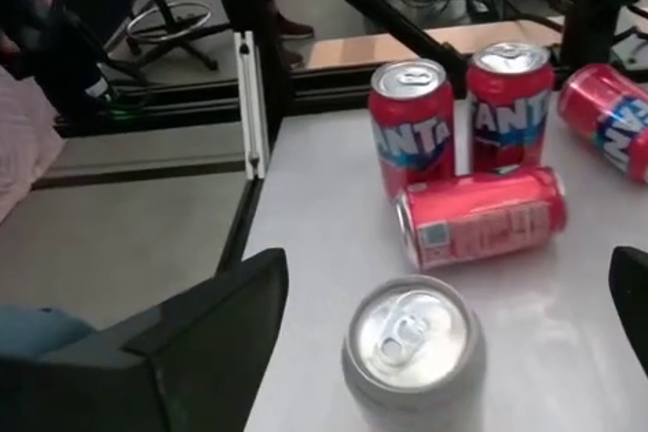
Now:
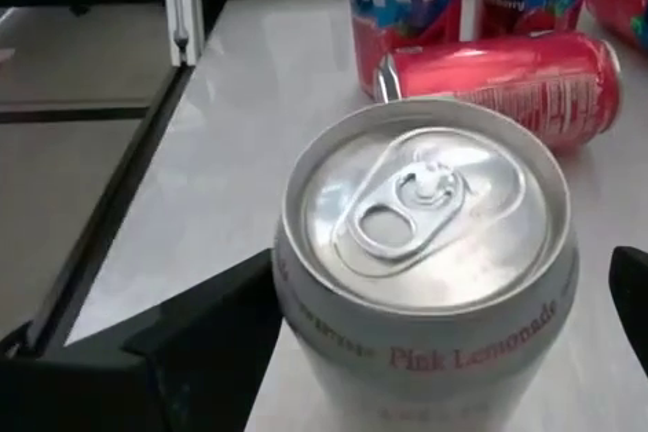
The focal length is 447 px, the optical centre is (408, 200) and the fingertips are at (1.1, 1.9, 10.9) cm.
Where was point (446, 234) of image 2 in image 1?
[419, 351]
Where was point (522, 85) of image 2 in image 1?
[493, 213]
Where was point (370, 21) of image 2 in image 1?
[391, 162]
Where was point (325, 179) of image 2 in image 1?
[365, 323]
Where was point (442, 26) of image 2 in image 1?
[441, 163]
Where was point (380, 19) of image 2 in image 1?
[397, 162]
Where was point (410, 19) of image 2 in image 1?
[418, 162]
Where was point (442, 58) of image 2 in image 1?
[439, 194]
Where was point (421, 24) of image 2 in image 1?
[426, 163]
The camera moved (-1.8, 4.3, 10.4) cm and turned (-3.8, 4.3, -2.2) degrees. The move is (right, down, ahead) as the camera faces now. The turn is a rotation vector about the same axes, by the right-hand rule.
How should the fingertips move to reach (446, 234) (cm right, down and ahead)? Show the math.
Same point in image 1: (419, 351)
Lens distortion: small
Corrected for the turn = (419, 351) rotated by (3.8, -4.3, 2.2) degrees = (380, 318)
Disparity in y = 318 - 234 = 84 px
Pixels from centre = 318 - 200 = 118 px
Depth = (focal length · move down - pixels from centre · move ahead) / disparity = (447 · 4.3 - 118 · 10.4) / 84 = (1922.1 - 1227.2) / 84 = 694.9 / 84 = 8.3 cm
Right of the camera = (x - centre x) · depth / focal length = (446 - 408) · 8.3 / 447 = 0.7 cm
Down from the camera = (y - centre y) · depth / focal length = (234 - 200) · 8.3 / 447 = 0.6 cm
Offset = (right, down, depth) - fingertips = (0.7, 0.6, 8.3) - (1.1, 1.9, 10.9) = (-0.4, -1.3, -2.6) cm
Between the fingers? no
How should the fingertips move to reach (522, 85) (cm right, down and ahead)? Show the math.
Same point in image 1: (493, 213)
Lens distortion: small
Corrected for the turn = (493, 213) rotated by (3.8, -4.3, 2.2) degrees = (459, 186)
Disparity in y = 186 - 85 = 101 px
Pixels from centre = 186 - 200 = -14 px
Depth = (focal length · move down - pixels from centre · move ahead) / disparity = (447 · 4.3 - (-14) · 10.4) / 101 = (1922.1 - (-145.6)) / 101 = 2067.7 / 101 = 20.5 cm
Right of the camera = (x - centre x) · depth / focal length = (522 - 408) · 20.5 / 447 = 5.2 cm
Down from the camera = (y - centre y) · depth / focal length = (85 - 200) · 20.5 / 447 = -5.3 cm
Offset = (right, down, depth) - fingertips = (5.2, -5.3, 20.5) - (1.1, 1.9, 10.9) = (4.1, -7.2, 9.6) cm
Between the fingers? no
